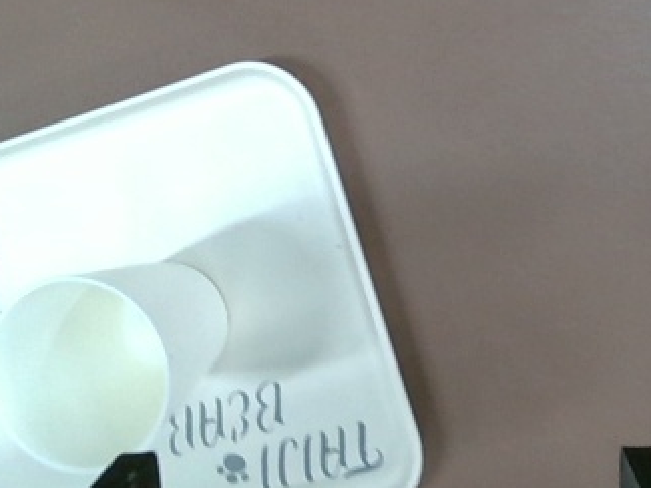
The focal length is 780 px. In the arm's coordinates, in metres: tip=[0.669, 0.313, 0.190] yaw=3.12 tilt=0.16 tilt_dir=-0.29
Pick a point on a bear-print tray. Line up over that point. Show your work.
Bear-print tray: at (205, 173)
Where the gripper would land: (480, 278)
Offset right in the picture ≈ -0.128 m
Offset up in the picture ≈ 0.048 m
Picture right, in the arm's axes = (cos(yaw), sin(yaw)) = (cos(3.12), sin(3.12)) = (-1.000, 0.022)
Picture up, in the arm's axes = (-sin(yaw), cos(yaw)) = (-0.022, -1.000)
Move = offset right · picture right + offset up · picture up = -0.128 · (-1.000, 0.022) + 0.048 · (-0.022, -1.000) = (0.127, -0.051) m
Goal = tip + move = (0.669, 0.313) + (0.127, -0.051) = (0.796, 0.262) m
Length of the move = √(0.127² + (-0.051)²) = 0.137 m
Lined up before moving (within 0.02 m)? 0.137 ≥ 0.02, so no
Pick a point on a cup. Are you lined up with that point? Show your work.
Cup: at (95, 354)
Where the gripper would land: (480, 278)
Offset right in the picture ≈ -0.171 m
Offset up in the picture ≈ -0.032 m
Picture right, in the arm's axes = (cos(yaw), sin(yaw)) = (cos(3.12), sin(3.12)) = (-1.000, 0.022)
Picture up, in the arm's axes = (-sin(yaw), cos(yaw)) = (-0.022, -1.000)
Move = offset right · picture right + offset up · picture up = -0.171 · (-1.000, 0.022) + (-0.032) · (-0.022, -1.000) = (0.172, 0.028) m
Goal = tip + move = (0.669, 0.313) + (0.172, 0.028) = (0.841, 0.341) m
Length of the move = √(0.172² + 0.028²) = 0.174 m
Lined up (within 0.02 m)? 0.174 ≥ 0.02, so no
